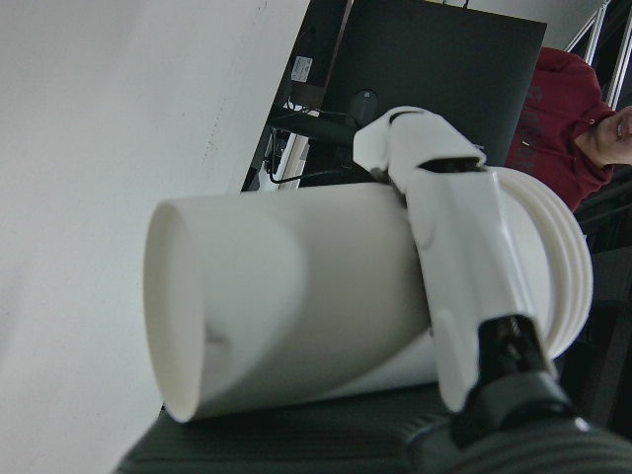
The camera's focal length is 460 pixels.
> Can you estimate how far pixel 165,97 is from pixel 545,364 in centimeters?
33.0 centimeters
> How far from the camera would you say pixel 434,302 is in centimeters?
10.2 centimeters
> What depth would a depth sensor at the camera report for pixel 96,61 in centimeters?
26.4 centimeters
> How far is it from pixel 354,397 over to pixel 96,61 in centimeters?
24.8 centimeters
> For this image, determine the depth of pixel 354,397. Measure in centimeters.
11.5 centimeters
